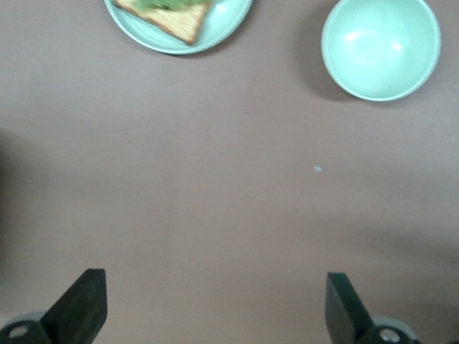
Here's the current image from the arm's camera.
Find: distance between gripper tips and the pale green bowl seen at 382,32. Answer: approx. 425 millimetres
